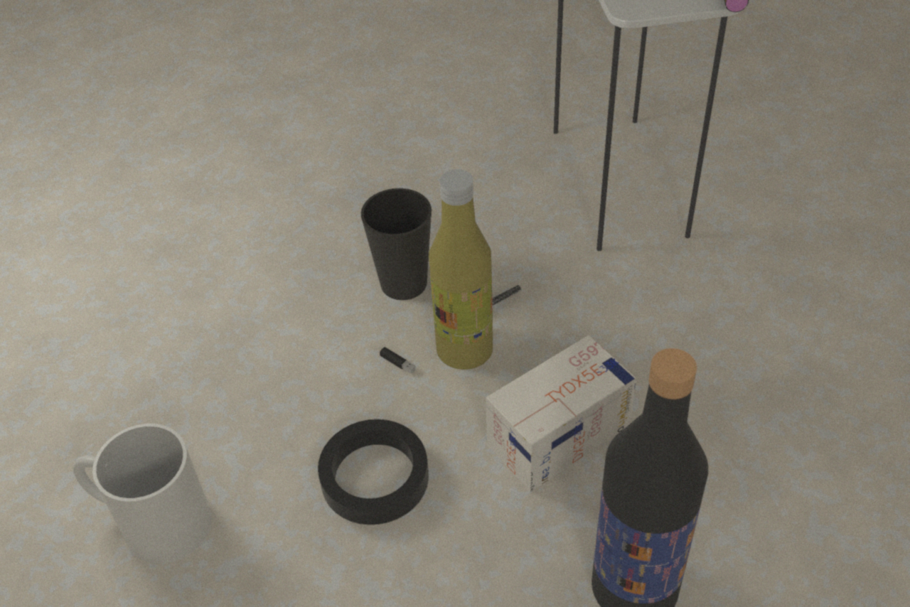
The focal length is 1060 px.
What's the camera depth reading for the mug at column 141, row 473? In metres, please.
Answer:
0.98
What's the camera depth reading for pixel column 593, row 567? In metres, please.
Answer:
0.91
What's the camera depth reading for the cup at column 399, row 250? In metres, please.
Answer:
1.10
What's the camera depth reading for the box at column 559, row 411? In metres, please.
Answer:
0.96
